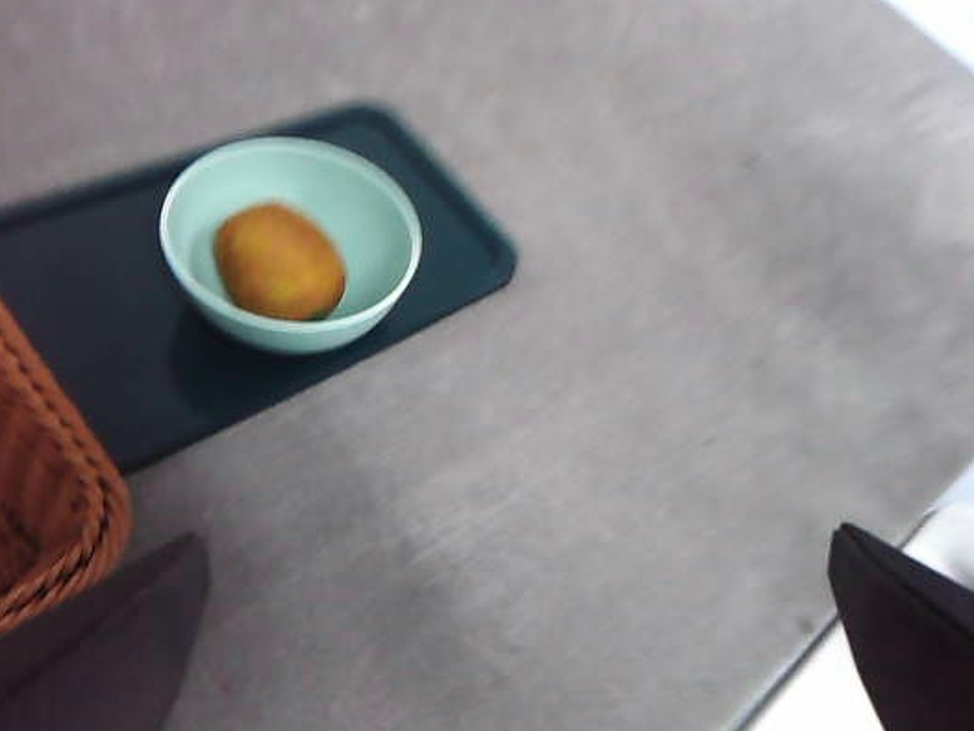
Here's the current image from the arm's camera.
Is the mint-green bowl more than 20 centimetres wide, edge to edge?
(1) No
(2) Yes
(1) No
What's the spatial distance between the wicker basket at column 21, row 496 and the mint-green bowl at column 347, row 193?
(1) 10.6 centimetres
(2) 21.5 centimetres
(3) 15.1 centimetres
(2) 21.5 centimetres
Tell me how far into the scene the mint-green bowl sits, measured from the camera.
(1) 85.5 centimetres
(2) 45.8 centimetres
(2) 45.8 centimetres
